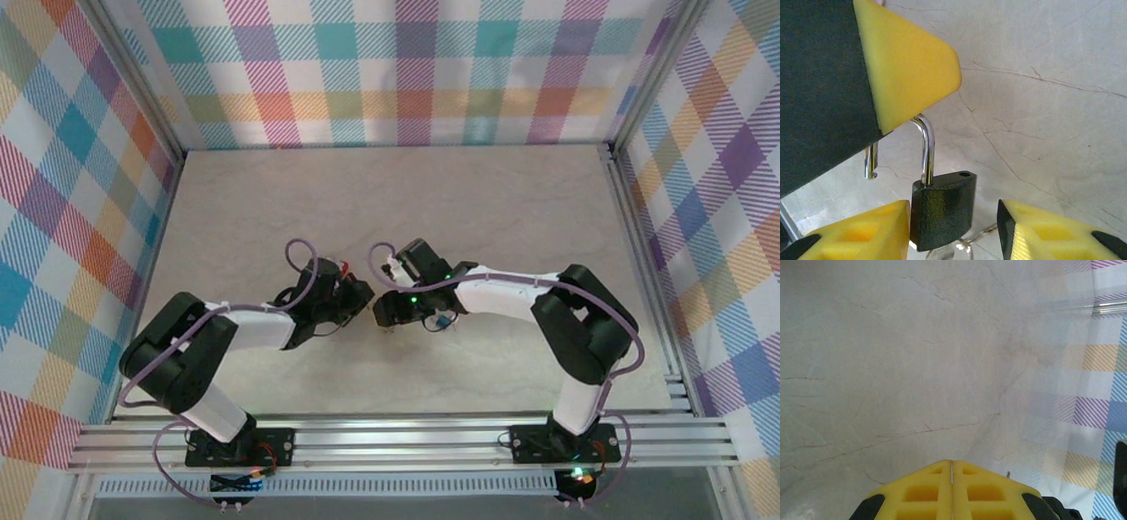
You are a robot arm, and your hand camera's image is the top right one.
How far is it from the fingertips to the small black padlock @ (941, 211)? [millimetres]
Roughly 12 millimetres.
